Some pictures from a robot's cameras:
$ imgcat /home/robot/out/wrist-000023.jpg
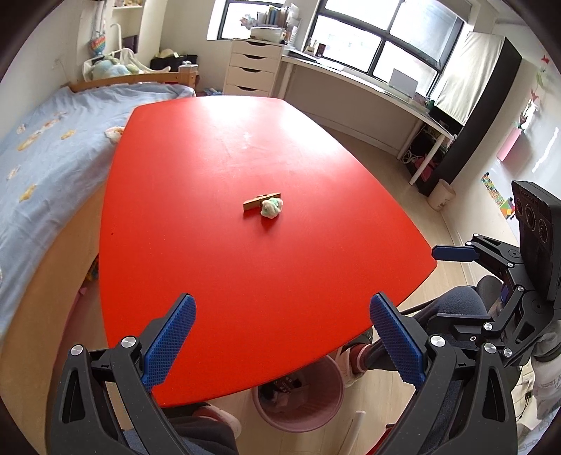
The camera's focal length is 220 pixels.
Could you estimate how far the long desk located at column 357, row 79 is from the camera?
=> 1181 mm
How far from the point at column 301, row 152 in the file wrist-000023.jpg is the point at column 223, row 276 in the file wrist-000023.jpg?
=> 325 mm
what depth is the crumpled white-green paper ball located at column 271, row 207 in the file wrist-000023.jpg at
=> 282 mm
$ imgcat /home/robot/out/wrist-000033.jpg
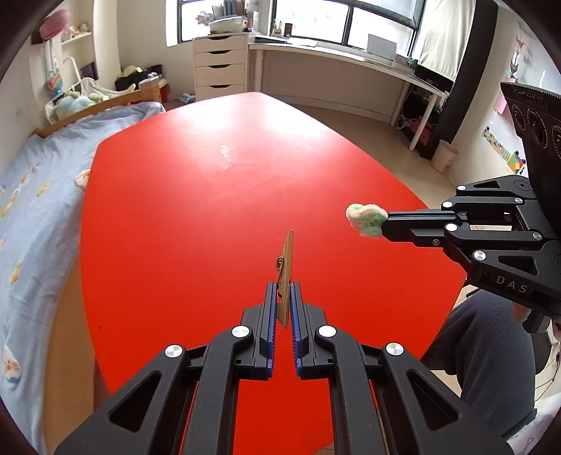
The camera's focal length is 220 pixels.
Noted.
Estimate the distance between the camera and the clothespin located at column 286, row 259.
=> 128 mm
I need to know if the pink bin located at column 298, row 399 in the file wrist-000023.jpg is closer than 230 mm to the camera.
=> nope
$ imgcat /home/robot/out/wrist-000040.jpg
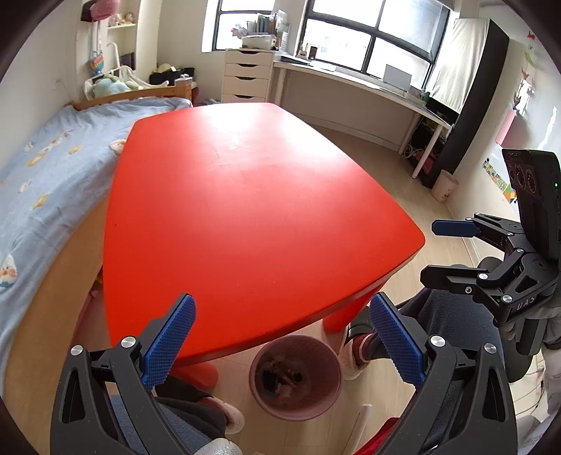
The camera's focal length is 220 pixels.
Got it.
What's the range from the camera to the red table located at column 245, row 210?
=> 317 mm
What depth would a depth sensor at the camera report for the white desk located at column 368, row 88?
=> 1122 mm
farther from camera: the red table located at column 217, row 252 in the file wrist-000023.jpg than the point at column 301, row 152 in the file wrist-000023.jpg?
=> nope
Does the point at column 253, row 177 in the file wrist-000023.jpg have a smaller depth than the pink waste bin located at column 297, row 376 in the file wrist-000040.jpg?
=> yep
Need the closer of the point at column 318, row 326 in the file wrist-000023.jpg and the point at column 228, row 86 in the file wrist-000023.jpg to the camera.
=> the point at column 318, row 326 in the file wrist-000023.jpg
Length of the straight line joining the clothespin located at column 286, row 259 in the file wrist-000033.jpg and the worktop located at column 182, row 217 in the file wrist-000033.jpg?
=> 191 mm
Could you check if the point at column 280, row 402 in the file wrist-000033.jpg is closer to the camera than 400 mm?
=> yep
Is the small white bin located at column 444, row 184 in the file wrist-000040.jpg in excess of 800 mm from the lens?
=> yep
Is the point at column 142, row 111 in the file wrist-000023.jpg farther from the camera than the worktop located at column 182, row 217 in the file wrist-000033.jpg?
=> yep
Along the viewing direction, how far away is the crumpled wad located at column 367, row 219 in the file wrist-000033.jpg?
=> 136 mm
